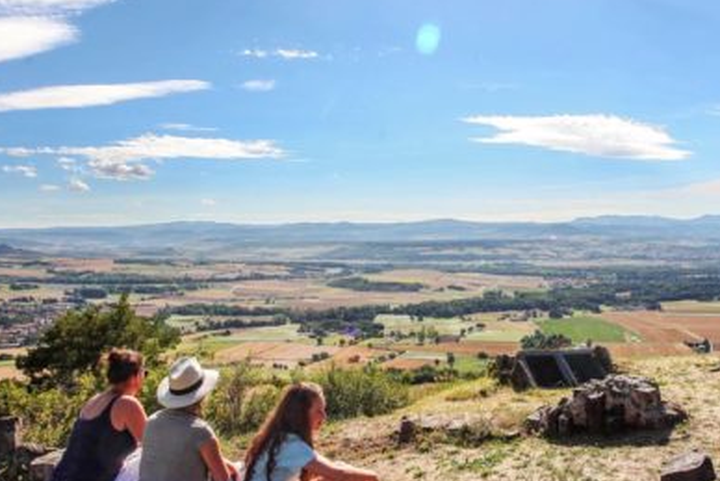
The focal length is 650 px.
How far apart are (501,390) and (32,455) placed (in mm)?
12387

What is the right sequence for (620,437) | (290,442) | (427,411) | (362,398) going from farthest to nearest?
(362,398)
(427,411)
(620,437)
(290,442)

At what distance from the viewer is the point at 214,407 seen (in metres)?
21.6

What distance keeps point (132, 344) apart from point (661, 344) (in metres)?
47.1

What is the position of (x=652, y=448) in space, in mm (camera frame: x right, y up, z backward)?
(4495, -3189, -10102)

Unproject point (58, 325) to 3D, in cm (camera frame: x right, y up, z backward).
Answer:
(-1217, -345, -2747)

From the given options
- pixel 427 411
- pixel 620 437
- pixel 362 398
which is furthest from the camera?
pixel 362 398

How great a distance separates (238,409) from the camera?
22.3 metres

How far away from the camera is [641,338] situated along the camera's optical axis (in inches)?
2548

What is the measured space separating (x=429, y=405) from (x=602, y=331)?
207 feet

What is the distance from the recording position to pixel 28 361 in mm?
27530

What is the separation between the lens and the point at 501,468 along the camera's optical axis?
9476 millimetres

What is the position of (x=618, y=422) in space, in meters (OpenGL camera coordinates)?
(4.50, -3.15, -11.39)

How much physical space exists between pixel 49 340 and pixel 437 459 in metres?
21.8

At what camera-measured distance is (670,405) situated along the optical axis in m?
11.6

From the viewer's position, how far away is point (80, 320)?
27.8m

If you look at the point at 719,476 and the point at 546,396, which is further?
the point at 546,396

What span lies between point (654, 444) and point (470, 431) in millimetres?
3031

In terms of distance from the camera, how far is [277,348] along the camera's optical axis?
7812 cm

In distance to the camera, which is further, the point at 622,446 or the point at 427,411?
the point at 427,411

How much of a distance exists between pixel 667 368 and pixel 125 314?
836 inches

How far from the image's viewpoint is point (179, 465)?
7187mm
